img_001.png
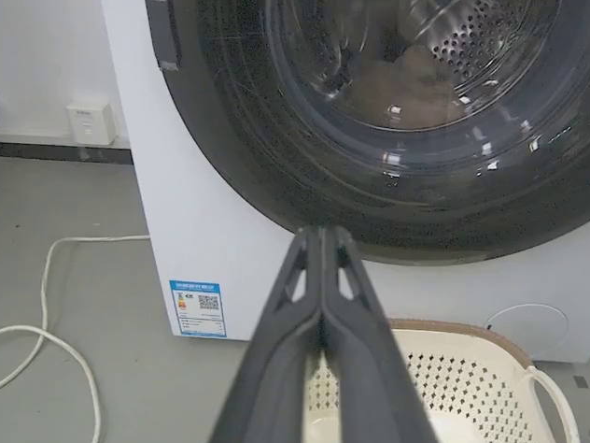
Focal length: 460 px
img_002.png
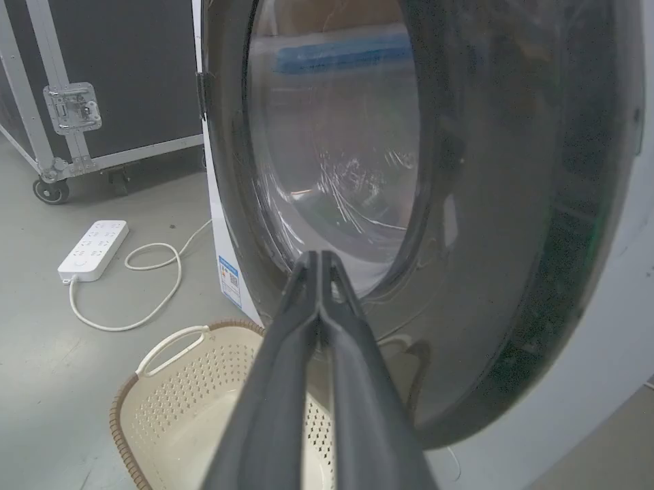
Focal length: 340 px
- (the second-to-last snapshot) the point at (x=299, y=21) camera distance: 441 mm
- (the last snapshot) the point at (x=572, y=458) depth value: 559 mm
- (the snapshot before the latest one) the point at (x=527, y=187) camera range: 437 mm
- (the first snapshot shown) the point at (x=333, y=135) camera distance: 492 mm
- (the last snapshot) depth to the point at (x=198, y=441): 518 mm
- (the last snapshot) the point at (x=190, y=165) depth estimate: 1407 mm
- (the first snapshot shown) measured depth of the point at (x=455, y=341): 545 mm
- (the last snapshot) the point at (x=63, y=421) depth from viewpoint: 521 mm
